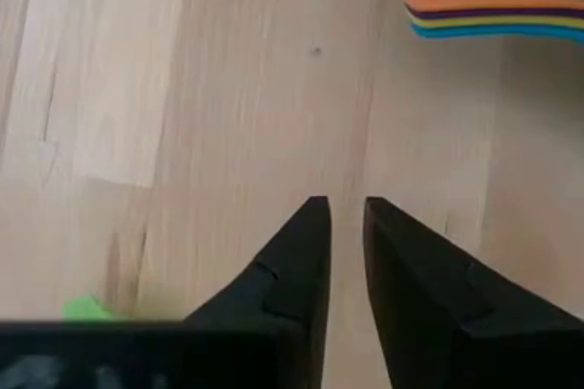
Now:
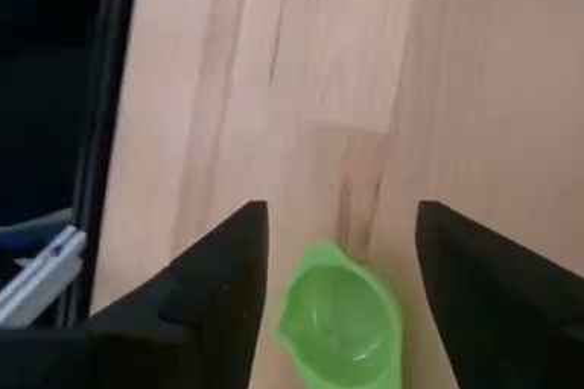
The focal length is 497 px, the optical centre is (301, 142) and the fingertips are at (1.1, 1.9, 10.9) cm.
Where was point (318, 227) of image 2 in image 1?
[90, 278]
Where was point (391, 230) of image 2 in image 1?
[156, 282]
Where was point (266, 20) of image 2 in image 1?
[40, 78]
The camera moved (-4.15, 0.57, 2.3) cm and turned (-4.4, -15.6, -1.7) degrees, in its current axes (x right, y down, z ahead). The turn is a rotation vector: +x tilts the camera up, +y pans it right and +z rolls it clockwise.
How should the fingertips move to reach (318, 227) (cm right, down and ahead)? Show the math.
Match in image 1: (90, 278)
Lens distortion: small
With the camera's turn undone = (90, 278) rotated by (4.4, 15.6, 1.7) degrees = (236, 226)
Shift in x = 236 - 318 = -82 px
Pixels from centre = 236 - 301 = -65 px
Depth = (focal length * move right - pixels from centre * move ahead) / shift = (497 * (-4.15) - (-65) * 2.3) / (-82) = (-2062.55 - (-149.5)) / (-82) = -1913.05 / (-82) = 23.3 cm
Right of the camera = (x - centre x) * depth / focal length = (318 - 301) * 23.3 / 497 = 0.8 cm
Down from the camera = (y - centre y) * depth / focal length = (227 - 142) * 23.3 / 497 = 4.0 cm
From the fingertips = (right, down, depth) - fingertips = (0.8, 4.0, 23.3) - (1.1, 1.9, 10.9) = (-0.3, 2.1, 12.4) cm
Would the fingertips close on that exact spot? no
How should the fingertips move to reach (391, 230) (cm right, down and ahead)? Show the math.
Match in image 1: (156, 282)
Lens distortion: small
With the camera's turn undone = (156, 282) rotated by (4.4, 15.6, 1.7) degrees = (293, 234)
Shift in x = 293 - 391 = -98 px
Pixels from centre = 293 - 301 = -8 px
Depth = (focal length * move right - pixels from centre * move ahead) / shift = (497 * (-4.15) - (-8) * 2.3) / (-98) = (-2062.55 - (-18.4)) / (-98) = -2044.15 / (-98) = 20.9 cm
Right of the camera = (x - centre x) * depth / focal length = (391 - 301) * 20.9 / 497 = 3.8 cm
Down from the camera = (y - centre y) * depth / focal length = (230 - 142) * 20.9 / 497 = 3.7 cm
From the fingertips = (right, down, depth) - fingertips = (3.8, 3.7, 20.9) - (1.1, 1.9, 10.9) = (2.7, 1.8, 10.0) cm
Would the fingertips close on that exact spot? no
